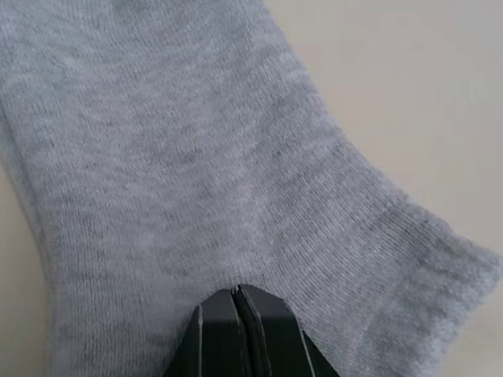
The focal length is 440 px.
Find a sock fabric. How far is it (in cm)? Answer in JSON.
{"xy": [181, 166], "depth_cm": 10.6}
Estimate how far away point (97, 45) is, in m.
0.123
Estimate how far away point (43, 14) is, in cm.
12.4
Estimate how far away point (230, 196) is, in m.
0.102
